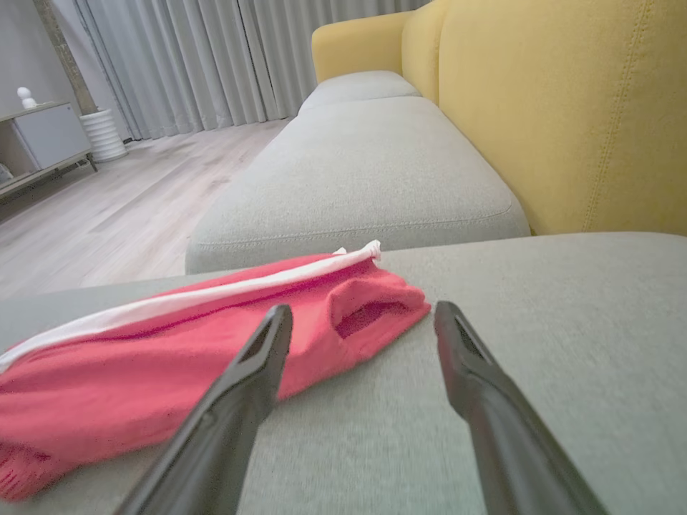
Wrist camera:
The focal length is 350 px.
How far is point <545, 111> from where the picture was taken? Answer in metres. Return JSON.
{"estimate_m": 0.533}
Now find how far point <94, 347> is from point <545, 111>. Answer in metres. Return JSON.
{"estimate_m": 0.622}
which is nearer, point <94, 347> or point <681, 139>
Return JSON.
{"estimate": "point <94, 347>"}
Say which is nearer to the lens: point <78, 270> or point <610, 70>. Return JSON.
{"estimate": "point <610, 70>"}
